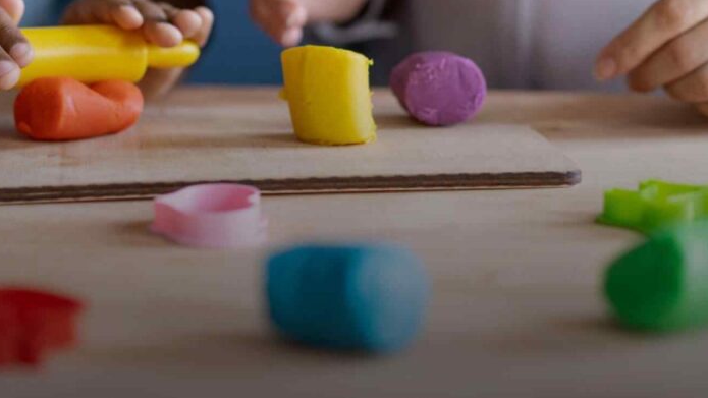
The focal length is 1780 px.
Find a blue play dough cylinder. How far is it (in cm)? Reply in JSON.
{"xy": [348, 294], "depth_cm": 73.3}
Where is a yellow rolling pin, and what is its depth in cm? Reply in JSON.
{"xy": [64, 59], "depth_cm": 112.0}
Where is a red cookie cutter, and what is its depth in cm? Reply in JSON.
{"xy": [12, 324], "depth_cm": 73.8}
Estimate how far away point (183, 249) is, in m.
0.864
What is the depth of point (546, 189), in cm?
97.3
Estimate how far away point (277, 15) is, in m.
1.288
